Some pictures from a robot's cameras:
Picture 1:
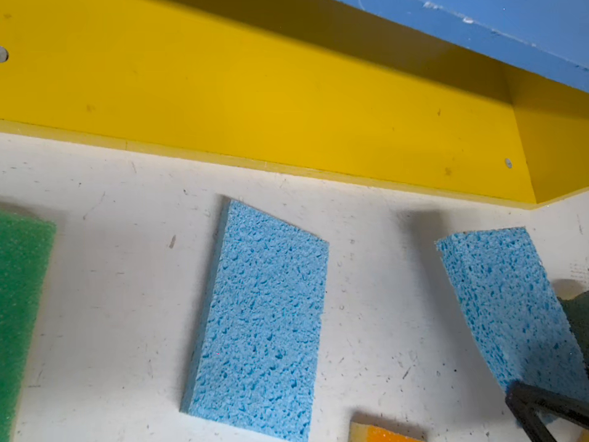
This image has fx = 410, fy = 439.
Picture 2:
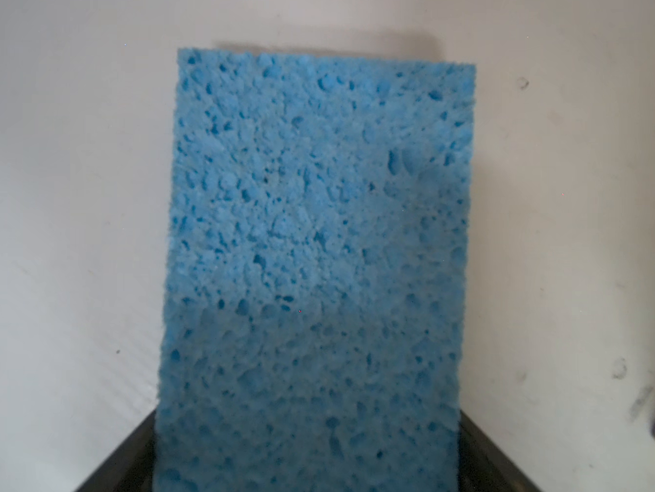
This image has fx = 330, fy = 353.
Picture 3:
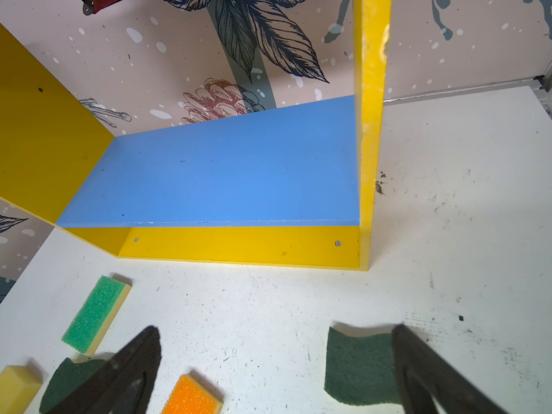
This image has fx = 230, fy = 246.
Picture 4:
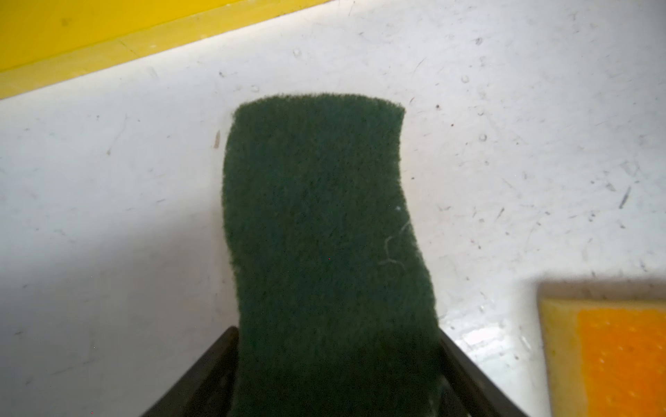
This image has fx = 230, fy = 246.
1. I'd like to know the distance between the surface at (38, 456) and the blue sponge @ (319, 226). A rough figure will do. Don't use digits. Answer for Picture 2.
Ten centimetres
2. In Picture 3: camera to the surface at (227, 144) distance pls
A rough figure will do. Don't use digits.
Thirty-seven centimetres
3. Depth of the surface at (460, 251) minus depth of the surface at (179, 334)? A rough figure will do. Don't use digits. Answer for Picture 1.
Seven centimetres
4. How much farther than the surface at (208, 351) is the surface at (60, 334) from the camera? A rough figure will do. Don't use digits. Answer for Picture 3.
Ten centimetres
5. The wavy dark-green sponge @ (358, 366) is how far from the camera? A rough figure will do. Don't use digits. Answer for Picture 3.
Twenty-eight centimetres
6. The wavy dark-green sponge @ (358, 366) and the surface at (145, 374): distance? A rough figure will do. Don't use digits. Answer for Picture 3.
Twenty-seven centimetres
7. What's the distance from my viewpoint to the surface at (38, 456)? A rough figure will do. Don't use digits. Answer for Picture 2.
Nine centimetres
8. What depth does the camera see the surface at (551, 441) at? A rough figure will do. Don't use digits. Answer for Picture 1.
Twenty-five centimetres
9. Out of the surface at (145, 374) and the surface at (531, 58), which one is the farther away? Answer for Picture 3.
The surface at (531, 58)
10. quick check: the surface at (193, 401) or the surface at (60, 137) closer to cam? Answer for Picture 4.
The surface at (193, 401)
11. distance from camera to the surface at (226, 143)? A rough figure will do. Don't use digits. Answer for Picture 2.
Seven centimetres
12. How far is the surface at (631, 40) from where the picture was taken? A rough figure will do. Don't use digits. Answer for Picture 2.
Nine centimetres
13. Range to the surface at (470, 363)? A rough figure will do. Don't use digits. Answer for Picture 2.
Nine centimetres
